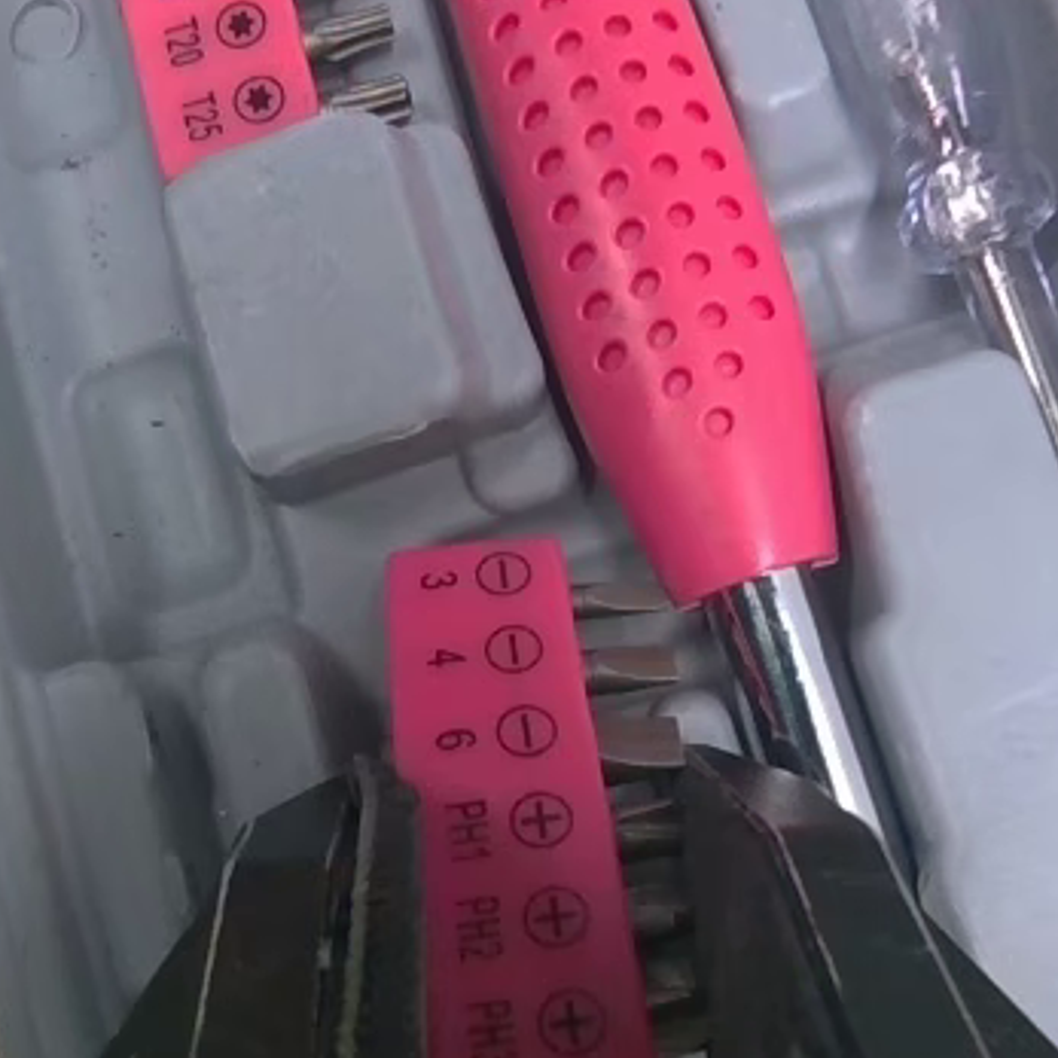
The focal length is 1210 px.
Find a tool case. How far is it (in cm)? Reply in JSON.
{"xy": [163, 410], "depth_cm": 12.1}
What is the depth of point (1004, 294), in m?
0.11
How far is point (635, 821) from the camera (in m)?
0.10
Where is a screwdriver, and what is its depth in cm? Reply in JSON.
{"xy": [657, 278], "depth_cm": 10.6}
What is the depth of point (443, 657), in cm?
9.9
